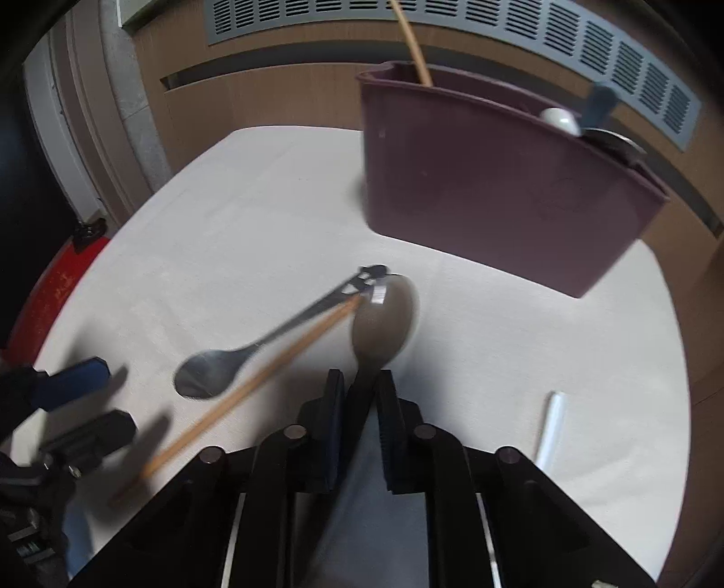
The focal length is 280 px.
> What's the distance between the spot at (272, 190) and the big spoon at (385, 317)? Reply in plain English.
Looks like 15.2 cm.
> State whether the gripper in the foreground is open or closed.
Mostly closed, with a narrow gap
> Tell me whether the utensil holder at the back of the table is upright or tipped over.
The utensil holder is standing upright.
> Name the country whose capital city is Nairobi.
Kenya
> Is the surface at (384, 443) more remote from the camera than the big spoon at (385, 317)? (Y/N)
N
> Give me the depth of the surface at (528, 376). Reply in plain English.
Roughly 12.9 cm from the viewpoint.
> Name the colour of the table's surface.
The table's surface is white.
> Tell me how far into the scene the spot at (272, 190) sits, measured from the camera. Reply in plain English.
I'd estimate 21.4 cm.
